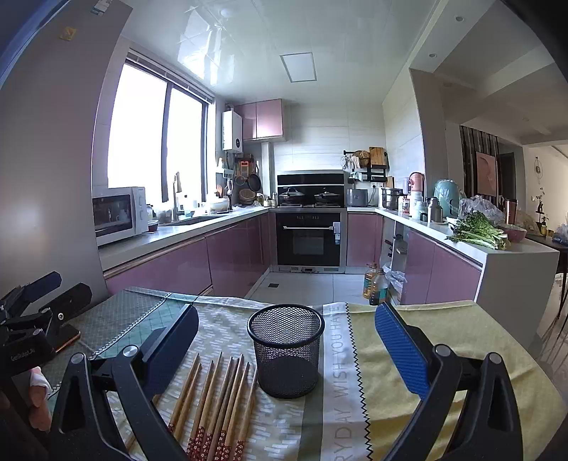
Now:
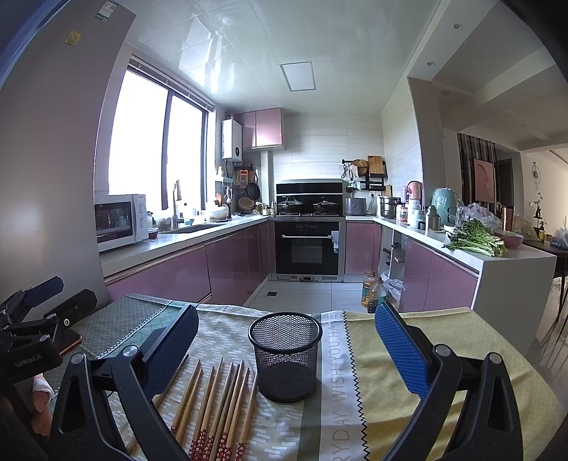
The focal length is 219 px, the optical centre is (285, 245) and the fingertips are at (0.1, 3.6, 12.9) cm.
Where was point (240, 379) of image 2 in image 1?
[240, 373]
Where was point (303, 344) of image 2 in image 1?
[305, 338]
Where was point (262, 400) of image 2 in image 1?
[262, 395]
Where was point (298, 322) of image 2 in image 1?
[299, 314]
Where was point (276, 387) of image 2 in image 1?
[277, 382]
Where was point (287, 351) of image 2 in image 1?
[287, 345]
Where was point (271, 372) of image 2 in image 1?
[271, 367]
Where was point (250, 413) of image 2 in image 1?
[249, 409]
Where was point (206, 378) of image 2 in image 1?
[204, 373]
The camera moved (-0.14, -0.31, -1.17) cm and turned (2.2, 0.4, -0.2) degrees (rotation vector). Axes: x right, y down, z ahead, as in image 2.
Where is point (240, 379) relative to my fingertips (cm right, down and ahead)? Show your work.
Same point in image 1: (240, 373)
Lens distortion: too large to triangulate
Estimated depth ≈ 27.3 cm
Right of the camera ≈ -6.6 cm
Down from the camera ≈ 19.8 cm
Offset = (right, down, depth) − fingertips = (-6.6, 19.8, 27.3) − (0.1, 3.6, 12.9) = (-6.7, 16.2, 14.4) cm
Between the fingers? no
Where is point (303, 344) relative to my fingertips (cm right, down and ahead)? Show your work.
Same point in image 1: (305, 338)
Lens distortion: small
With the camera's turn undone = (305, 338) rotated by (-2.2, -0.4, 0.2) degrees = (303, 348)
Shift in y = 348 − 344 = 4 px, too small to triangulate
Estimated depth ≈ 27.0 cm
Right of the camera ≈ 2.4 cm
Down from the camera ≈ 13.3 cm
Offset = (right, down, depth) − fingertips = (2.4, 13.3, 27.0) − (0.1, 3.6, 12.9) = (2.3, 9.7, 14.1) cm
Between the fingers? no
